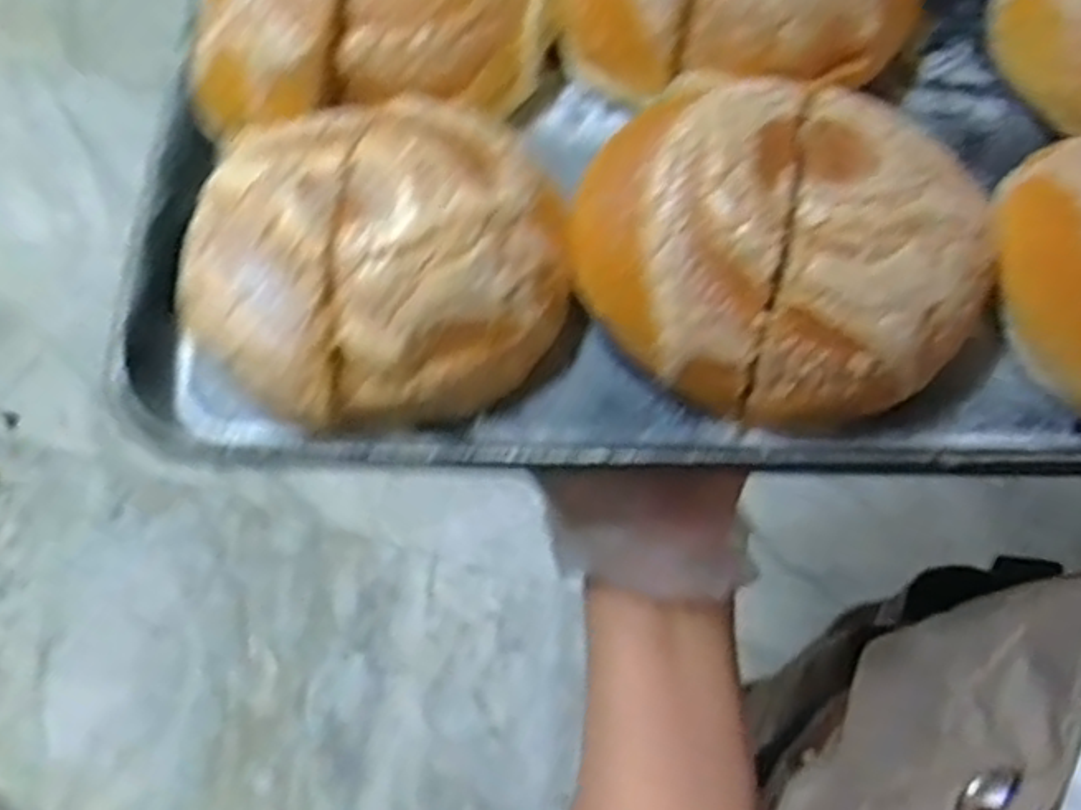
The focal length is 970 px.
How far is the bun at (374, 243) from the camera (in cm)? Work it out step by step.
Edge pixels: (176, 278), (572, 278)
Real size ≈ 13.6 cm
Apparent size = 572 - 176 = 396 px
Distance from the camera = focal length × real size / apparent size = 970 × 13.6 / 396 = 33.3 cm
